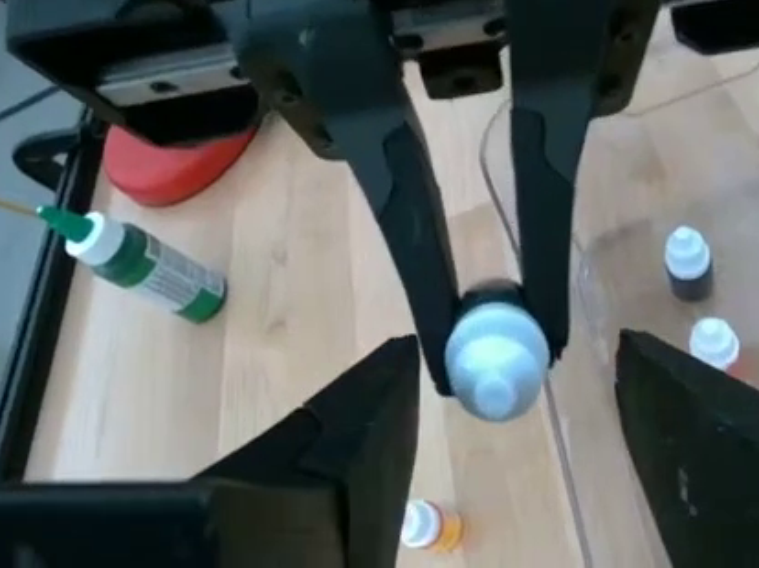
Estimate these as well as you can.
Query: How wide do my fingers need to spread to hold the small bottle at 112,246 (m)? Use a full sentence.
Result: From the image, the width of the small bottle at 112,246 is estimated at 0.033 m.
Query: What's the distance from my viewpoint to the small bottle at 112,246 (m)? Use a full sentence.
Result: The range from the camera to the small bottle at 112,246 is 0.323 m.
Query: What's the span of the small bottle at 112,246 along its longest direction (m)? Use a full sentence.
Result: Lengthwise, the small bottle at 112,246 comes in at around 0.115 m.
